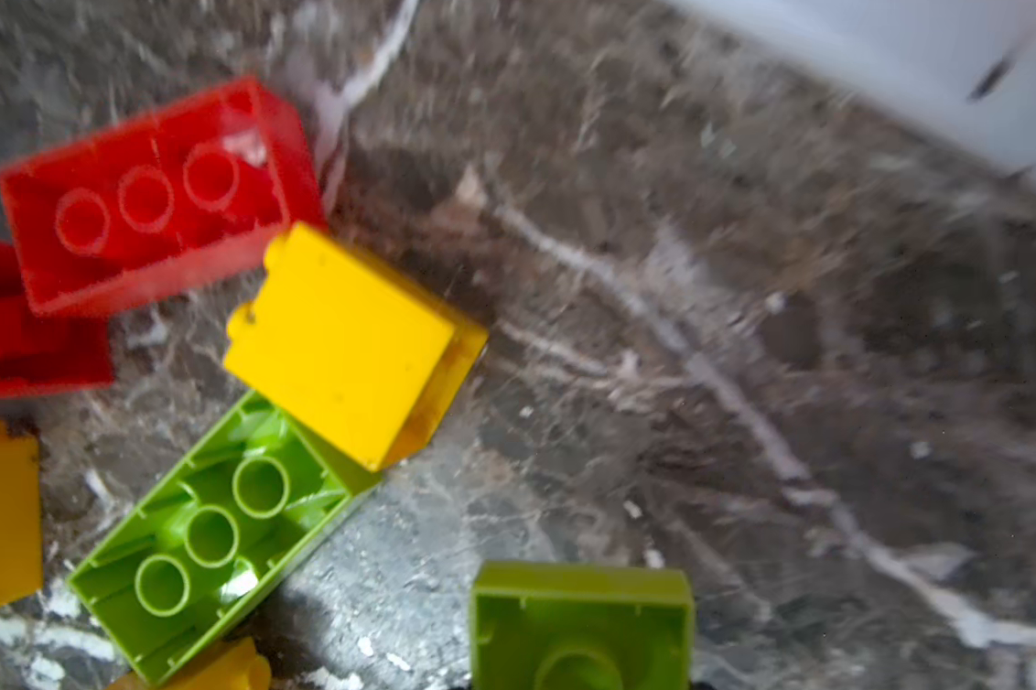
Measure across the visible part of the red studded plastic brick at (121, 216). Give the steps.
Physical size ≈ 6.7 cm
Endpoints: (17, 253), (309, 151)
Size in pixels = sqrt((309 - 17)^2 + (253 - 151)^2) = 309 px
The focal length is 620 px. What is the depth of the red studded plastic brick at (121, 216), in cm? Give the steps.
Distance from the camera = focal length * physical size / size in pixels = 620 * 6.7 / 309 = 13.4 cm
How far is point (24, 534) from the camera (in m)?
0.159
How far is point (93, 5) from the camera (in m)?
0.158
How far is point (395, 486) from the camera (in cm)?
15.5
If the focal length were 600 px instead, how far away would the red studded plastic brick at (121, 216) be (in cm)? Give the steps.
Distance from the camera = focal length * physical size / size in pixels = 600 * 6.7 / 309 = 13.0 cm
